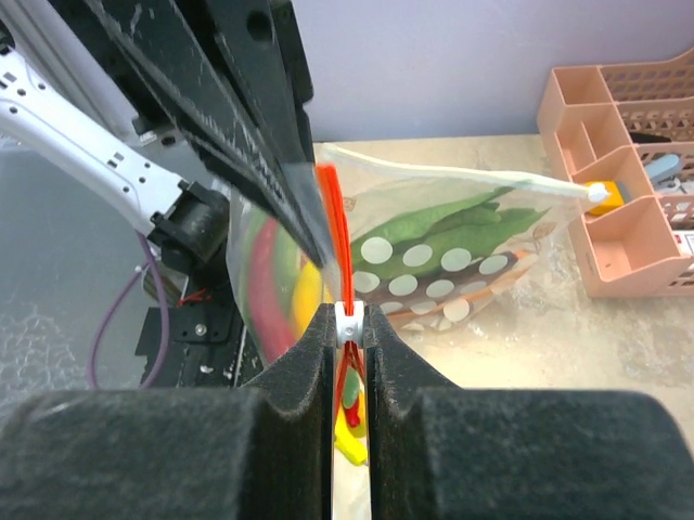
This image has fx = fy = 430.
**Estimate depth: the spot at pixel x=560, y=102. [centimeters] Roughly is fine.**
It's 58 cm away.

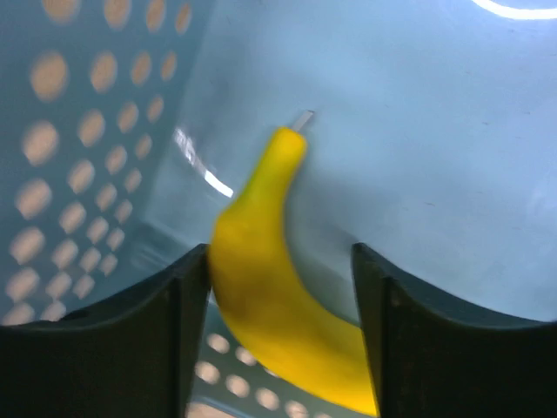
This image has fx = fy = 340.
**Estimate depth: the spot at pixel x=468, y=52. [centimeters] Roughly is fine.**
It's 11 cm away.

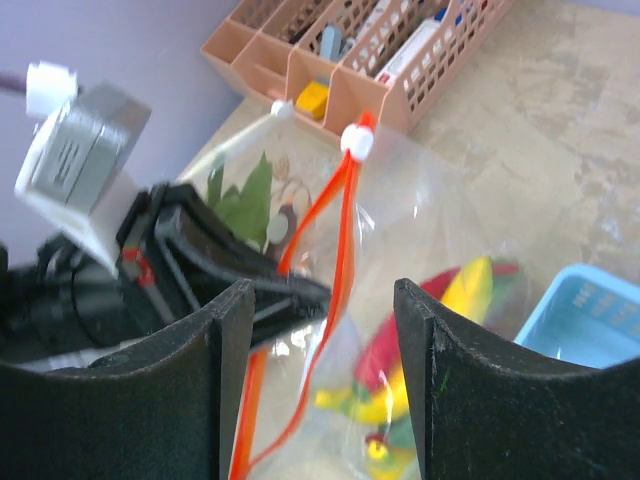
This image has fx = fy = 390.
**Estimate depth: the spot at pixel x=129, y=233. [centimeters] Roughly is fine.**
It's 18 cm away.

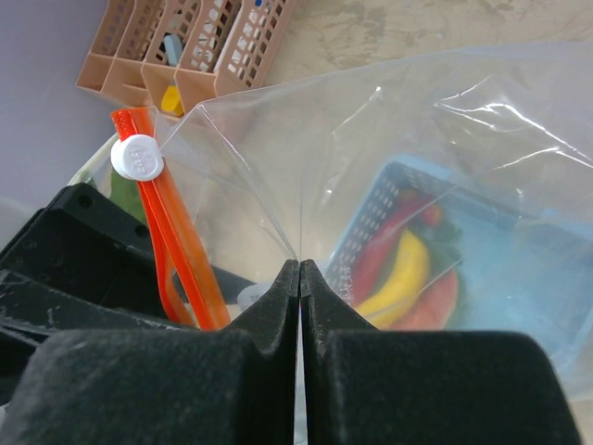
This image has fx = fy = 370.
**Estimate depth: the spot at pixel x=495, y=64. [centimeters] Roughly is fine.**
It's 41 cm away.

